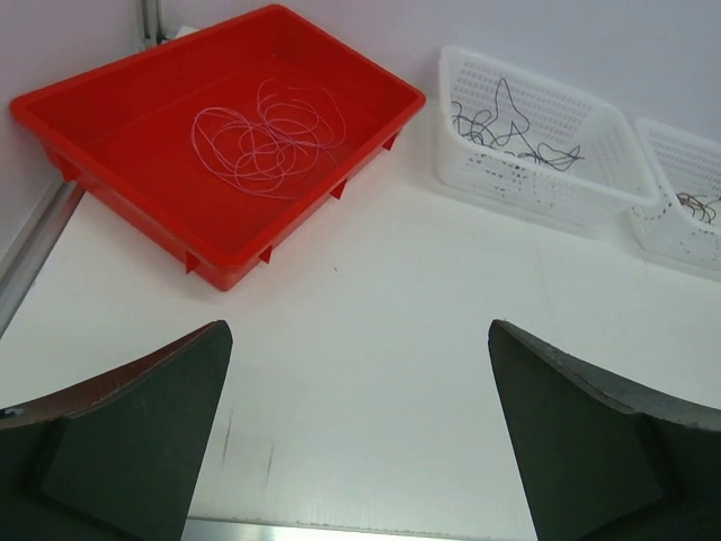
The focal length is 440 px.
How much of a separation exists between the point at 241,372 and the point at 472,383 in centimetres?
25.3

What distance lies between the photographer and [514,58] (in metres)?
0.743

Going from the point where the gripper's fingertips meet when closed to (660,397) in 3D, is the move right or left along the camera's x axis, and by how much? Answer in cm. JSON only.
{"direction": "right", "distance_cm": 5.9}

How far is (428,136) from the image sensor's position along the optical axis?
0.738 metres

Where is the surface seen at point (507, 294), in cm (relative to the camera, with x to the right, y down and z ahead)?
(19.2, 2.3, 59.0)

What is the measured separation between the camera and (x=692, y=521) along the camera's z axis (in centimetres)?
6.1

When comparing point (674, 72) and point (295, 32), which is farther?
point (674, 72)

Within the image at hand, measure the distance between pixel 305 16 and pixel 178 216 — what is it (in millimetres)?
422

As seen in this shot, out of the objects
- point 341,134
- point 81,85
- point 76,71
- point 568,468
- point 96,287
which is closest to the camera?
point 568,468

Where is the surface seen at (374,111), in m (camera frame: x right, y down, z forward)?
(0.018, -0.266, 0.706)

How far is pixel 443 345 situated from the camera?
1.694 ft

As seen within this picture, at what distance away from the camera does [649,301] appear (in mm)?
669

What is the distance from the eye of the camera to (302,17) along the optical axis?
0.688 meters

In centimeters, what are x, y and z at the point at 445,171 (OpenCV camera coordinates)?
(12.1, -15.5, 64.9)

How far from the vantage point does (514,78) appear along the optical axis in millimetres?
750

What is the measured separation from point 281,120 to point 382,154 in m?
0.159

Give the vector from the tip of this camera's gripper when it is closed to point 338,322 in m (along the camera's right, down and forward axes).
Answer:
(-0.026, 0.033, 0.344)

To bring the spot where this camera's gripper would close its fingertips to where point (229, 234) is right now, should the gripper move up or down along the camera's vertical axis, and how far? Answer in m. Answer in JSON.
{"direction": "up", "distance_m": 0.066}

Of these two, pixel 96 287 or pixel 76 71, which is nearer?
pixel 96 287

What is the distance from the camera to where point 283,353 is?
455 millimetres

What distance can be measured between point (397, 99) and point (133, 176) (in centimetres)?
39.1

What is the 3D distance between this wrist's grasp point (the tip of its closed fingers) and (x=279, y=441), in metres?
0.300

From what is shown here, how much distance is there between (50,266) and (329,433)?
32.3 cm

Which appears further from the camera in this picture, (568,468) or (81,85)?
(81,85)

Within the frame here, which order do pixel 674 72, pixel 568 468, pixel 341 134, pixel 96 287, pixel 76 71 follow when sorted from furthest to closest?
pixel 674 72 > pixel 341 134 > pixel 76 71 > pixel 96 287 > pixel 568 468

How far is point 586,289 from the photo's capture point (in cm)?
64.3

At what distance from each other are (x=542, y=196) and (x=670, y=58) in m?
0.359
